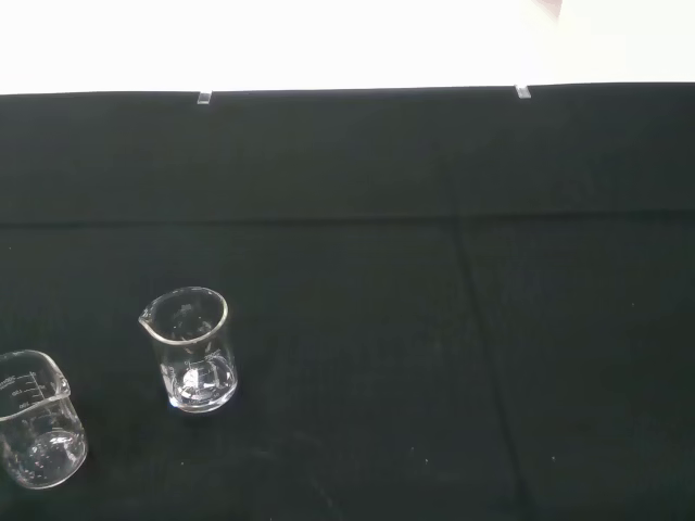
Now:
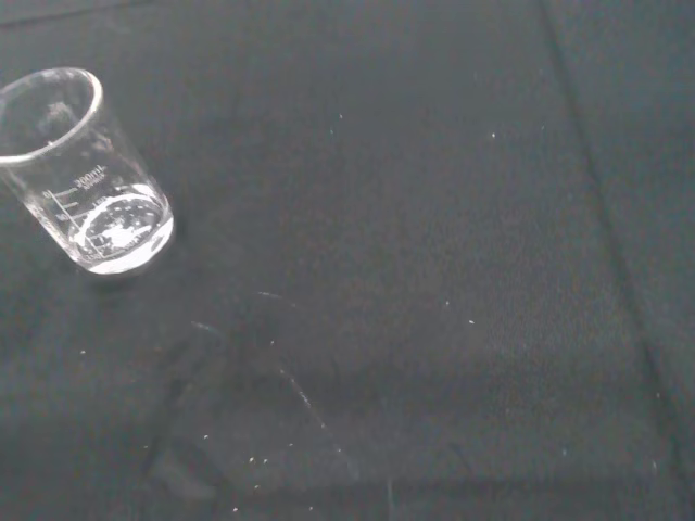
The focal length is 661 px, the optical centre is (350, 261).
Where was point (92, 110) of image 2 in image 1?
[223, 319]
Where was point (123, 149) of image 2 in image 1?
[226, 338]
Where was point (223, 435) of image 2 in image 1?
[280, 520]
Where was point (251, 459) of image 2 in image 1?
out of view
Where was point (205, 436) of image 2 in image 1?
[269, 520]
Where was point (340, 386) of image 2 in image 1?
[350, 494]
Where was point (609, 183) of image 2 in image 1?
[502, 383]
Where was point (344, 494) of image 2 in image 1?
out of view
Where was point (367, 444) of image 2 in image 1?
out of view
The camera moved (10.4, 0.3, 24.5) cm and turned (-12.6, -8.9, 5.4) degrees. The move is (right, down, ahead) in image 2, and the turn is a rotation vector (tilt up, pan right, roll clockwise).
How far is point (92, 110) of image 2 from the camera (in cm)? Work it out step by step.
Match in image 1: (223, 319)
Lens distortion: small
Without the rotation = (223, 319) rotated by (12.6, 8.9, -5.4) degrees = (326, 180)
Disparity in x = 326 - 92 = 234 px
Pixels from centre = 326 - 350 = -24 px
Depth = (focal length * move right - pixels from centre * move ahead) / disparity = (661 * 10.4 - (-24) * 24.5) / 234 = (6874.4 - (-588)) / 234 = 7462.4 / 234 = 31.9 cm
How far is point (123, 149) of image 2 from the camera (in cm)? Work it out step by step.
Match in image 1: (226, 338)
Lens distortion: small
Without the rotation = (226, 338) rotated by (12.6, 8.9, -5.4) degrees = (331, 198)
Disparity in x = 331 - 123 = 208 px
Pixels from centre = 331 - 350 = -19 px
Depth = (focal length * move right - pixels from centre * move ahead) / disparity = (661 * 10.4 - (-19) * 24.5) / 208 = (6874.4 - (-465.5)) / 208 = 7339.9 / 208 = 35.3 cm
